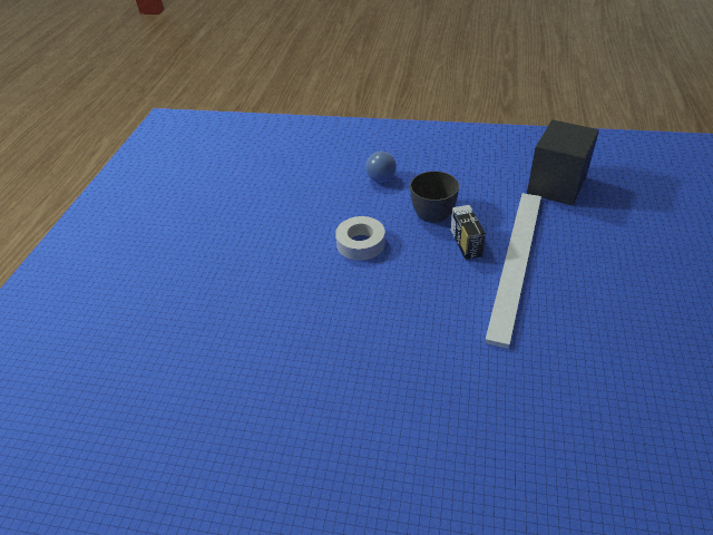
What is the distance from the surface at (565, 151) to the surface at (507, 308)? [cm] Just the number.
22.5
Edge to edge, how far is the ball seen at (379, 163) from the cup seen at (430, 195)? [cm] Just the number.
5.0
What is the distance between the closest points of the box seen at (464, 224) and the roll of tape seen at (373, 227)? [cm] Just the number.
8.4
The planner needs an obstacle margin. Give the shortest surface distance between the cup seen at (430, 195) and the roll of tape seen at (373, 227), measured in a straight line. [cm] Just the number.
5.0
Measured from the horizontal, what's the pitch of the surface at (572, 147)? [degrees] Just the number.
0
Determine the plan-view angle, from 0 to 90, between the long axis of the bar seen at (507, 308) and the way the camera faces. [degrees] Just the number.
23
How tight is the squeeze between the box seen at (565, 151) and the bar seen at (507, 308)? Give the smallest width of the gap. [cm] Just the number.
0.6
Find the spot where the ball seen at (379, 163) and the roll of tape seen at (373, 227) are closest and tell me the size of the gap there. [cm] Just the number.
8.3
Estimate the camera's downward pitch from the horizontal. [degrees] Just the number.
45
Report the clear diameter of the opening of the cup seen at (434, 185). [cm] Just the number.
5.8
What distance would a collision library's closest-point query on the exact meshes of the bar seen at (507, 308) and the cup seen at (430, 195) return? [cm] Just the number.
7.6
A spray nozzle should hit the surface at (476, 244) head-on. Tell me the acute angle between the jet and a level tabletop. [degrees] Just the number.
0
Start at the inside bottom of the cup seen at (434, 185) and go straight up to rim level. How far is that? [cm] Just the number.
3.6
